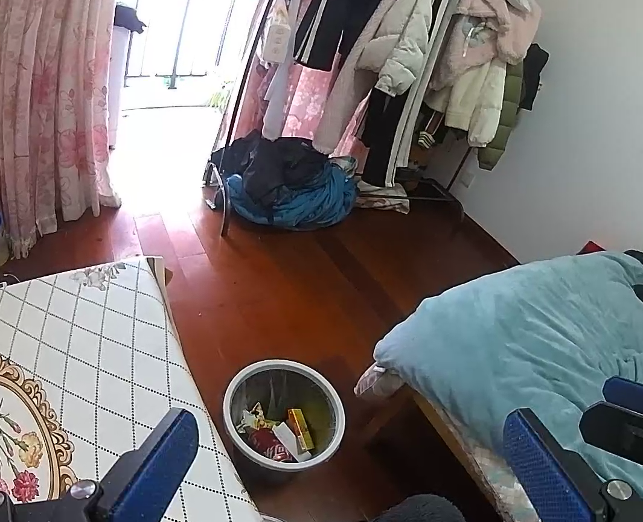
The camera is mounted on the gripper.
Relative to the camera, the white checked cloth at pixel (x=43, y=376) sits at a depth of 41.4 cm.
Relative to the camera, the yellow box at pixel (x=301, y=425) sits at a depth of 76.6 cm.
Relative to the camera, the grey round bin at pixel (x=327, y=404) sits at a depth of 73.6 cm.
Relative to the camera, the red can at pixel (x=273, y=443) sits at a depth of 71.2 cm.
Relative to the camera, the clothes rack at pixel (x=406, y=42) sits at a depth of 109.0 cm.
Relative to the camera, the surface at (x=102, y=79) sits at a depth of 102.8 cm.
